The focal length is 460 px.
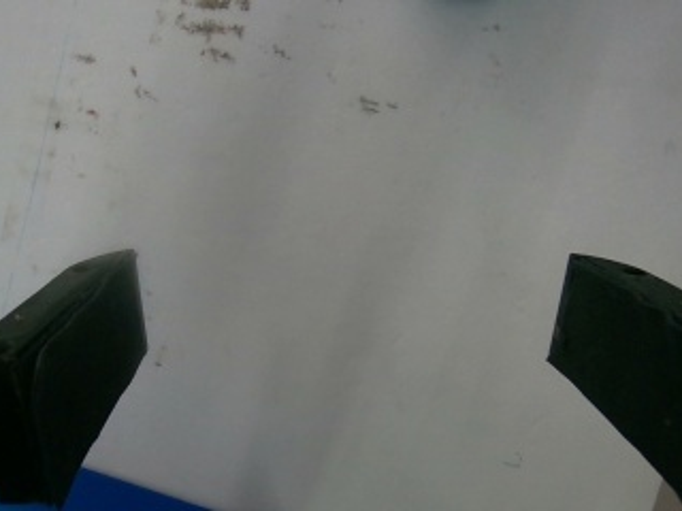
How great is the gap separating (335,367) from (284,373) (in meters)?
0.02

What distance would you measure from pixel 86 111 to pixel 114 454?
155 mm

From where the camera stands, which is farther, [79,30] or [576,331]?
[79,30]

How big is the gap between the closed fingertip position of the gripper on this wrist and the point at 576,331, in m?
0.05

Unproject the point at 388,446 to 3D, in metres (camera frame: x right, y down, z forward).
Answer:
(0.020, 0.083, 0.203)

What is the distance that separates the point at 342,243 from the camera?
0.655 feet

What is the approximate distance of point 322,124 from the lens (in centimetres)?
19.7

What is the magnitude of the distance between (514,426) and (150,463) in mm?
161

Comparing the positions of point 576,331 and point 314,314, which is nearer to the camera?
point 576,331

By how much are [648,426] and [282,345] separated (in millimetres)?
146

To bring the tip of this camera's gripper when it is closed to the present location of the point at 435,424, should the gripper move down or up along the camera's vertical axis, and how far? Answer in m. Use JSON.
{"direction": "down", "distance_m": 0.066}

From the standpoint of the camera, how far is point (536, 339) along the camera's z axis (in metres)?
0.20

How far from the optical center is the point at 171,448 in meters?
0.20

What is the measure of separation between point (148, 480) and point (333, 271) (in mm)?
127

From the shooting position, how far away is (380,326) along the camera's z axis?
201mm

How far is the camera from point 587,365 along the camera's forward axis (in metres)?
0.09

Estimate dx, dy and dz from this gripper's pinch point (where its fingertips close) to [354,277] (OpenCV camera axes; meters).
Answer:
(0.006, 0.002, 0.086)

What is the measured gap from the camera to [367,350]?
0.661ft

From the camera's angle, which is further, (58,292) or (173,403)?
(173,403)

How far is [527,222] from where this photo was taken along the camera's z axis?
20.1cm

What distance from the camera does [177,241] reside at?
0.651 ft

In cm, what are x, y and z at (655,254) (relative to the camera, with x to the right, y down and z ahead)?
(12.9, 0.0, 20.2)

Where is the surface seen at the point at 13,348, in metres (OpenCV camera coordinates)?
(-0.044, 0.013, 0.058)

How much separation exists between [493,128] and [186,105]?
131mm

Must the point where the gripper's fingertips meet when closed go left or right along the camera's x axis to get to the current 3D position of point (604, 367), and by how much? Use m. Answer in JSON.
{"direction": "right", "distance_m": 0.045}
